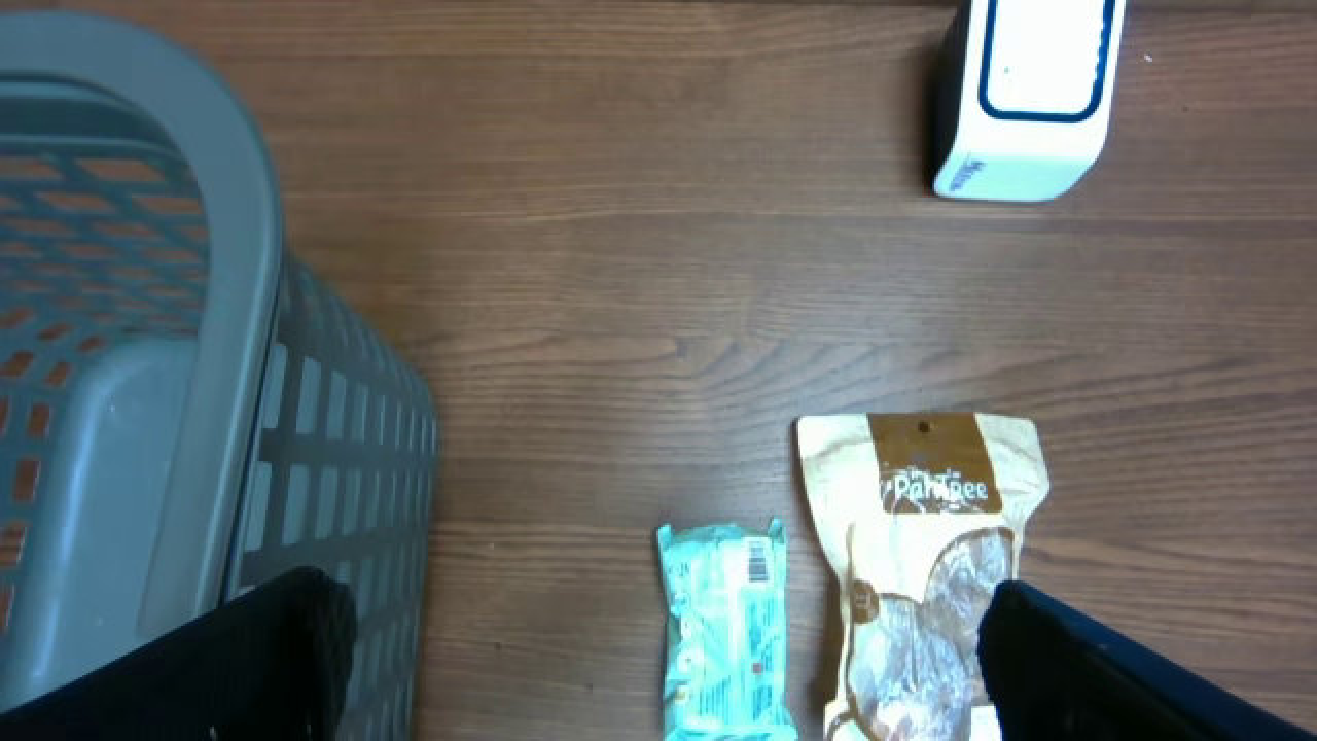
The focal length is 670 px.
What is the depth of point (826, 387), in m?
0.432
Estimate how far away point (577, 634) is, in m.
0.408
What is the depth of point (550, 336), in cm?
44.2
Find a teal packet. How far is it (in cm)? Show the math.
Position in the image: (721, 558)
Edges: (668, 636), (785, 629)
Size in pixels = √((785 - 668)² + (636 - 629)²) = 117 px
Physical size ≈ 6.8 cm
Distance from the camera = focal length × physical size / size in pixels = 670 × 6.8 / 117 = 38.9 cm
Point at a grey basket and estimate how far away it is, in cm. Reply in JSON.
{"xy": [217, 414], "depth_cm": 15.2}
